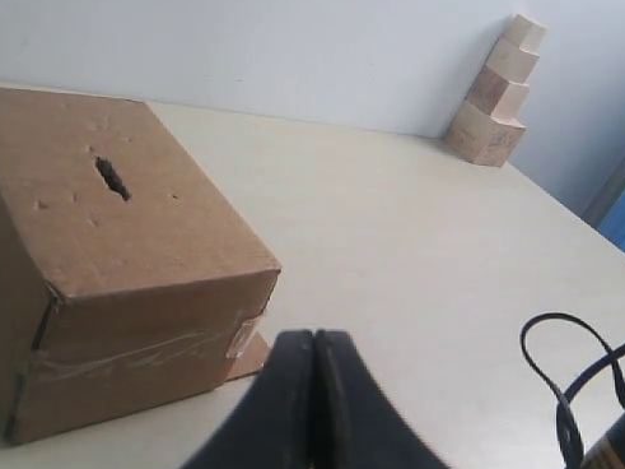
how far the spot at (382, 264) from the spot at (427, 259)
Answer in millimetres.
70 mm

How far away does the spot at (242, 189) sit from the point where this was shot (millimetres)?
I'd estimate 638 mm.

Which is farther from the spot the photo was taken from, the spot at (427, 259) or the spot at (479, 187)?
The more distant is the spot at (479, 187).

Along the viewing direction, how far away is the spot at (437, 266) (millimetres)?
The camera is 673 mm from the spot at (437, 266).

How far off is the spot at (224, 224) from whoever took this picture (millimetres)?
Its depth is about 372 mm.

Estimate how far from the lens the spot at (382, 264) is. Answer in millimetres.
631 mm or so.

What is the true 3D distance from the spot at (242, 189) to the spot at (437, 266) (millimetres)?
Around 223 mm.

